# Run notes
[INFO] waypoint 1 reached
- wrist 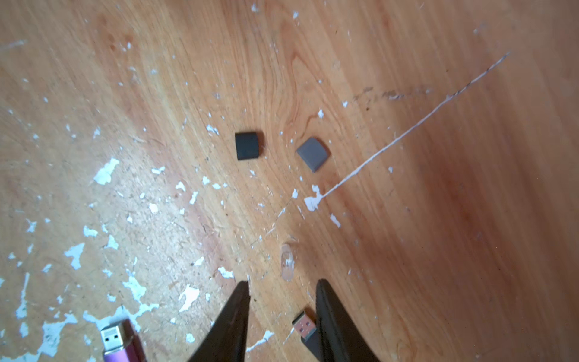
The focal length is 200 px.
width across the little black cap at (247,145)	1.6 cm.
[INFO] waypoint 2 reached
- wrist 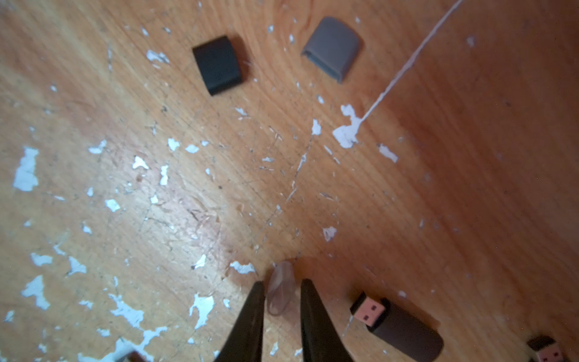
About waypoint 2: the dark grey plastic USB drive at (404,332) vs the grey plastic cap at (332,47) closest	The grey plastic cap.
